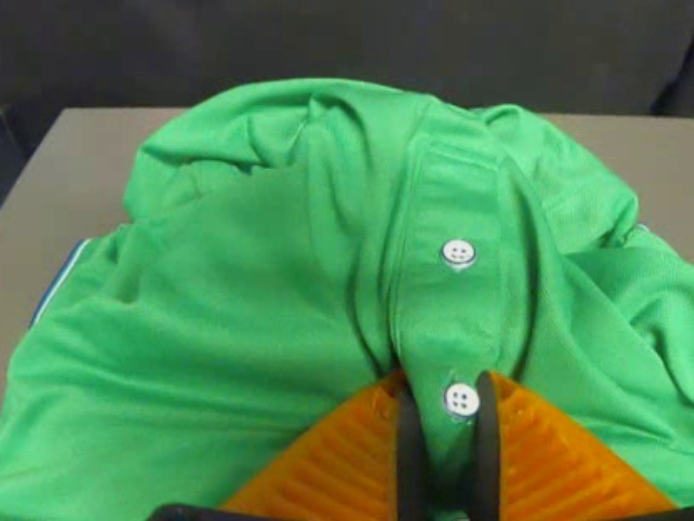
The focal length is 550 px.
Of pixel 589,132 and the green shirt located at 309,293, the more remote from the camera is pixel 589,132.
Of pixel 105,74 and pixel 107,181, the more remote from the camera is pixel 105,74.
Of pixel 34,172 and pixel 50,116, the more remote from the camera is pixel 50,116.
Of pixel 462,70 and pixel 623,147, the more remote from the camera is pixel 462,70.
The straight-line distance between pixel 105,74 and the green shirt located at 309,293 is 67 cm.
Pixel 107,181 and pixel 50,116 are 60 cm apart.
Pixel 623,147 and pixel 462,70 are 55 cm apart.
